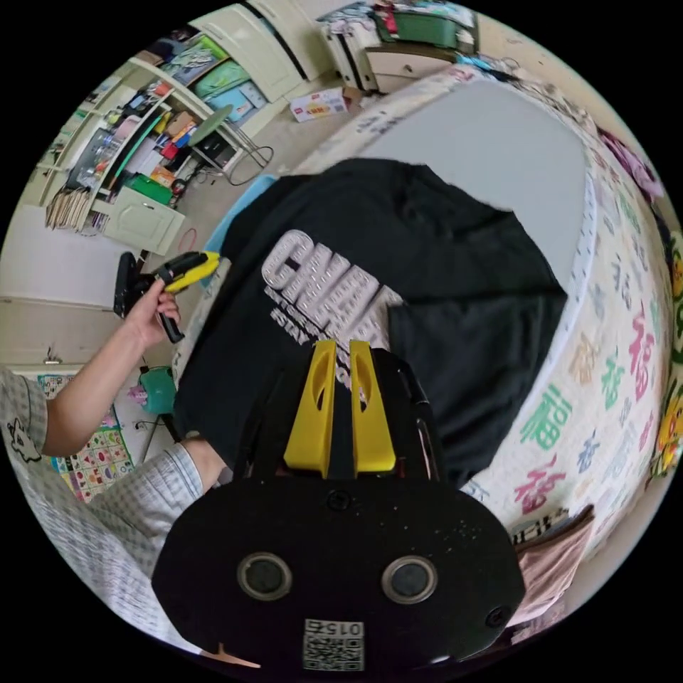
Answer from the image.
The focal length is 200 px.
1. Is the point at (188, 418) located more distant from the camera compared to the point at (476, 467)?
Yes.
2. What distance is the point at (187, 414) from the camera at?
Estimated at 36.6 centimetres.
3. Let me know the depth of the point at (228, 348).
Depth: 34.3 centimetres.
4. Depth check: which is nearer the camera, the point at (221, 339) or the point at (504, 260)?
It looks like the point at (504, 260) is nearer.
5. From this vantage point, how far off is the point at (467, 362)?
24.8 centimetres.
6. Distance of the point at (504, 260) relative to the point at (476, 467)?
About 32.0 centimetres, straight-line.
